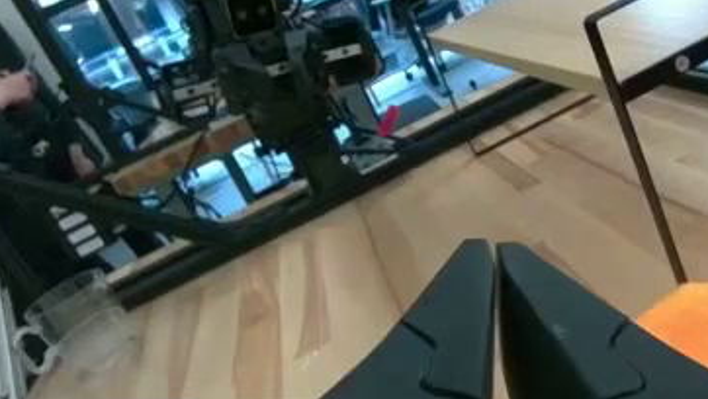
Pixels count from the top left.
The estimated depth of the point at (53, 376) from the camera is 71.0 cm.
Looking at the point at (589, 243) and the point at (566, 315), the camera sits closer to the point at (566, 315).
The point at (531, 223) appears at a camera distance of 51.5 cm.
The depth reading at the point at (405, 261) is 56.1 cm.
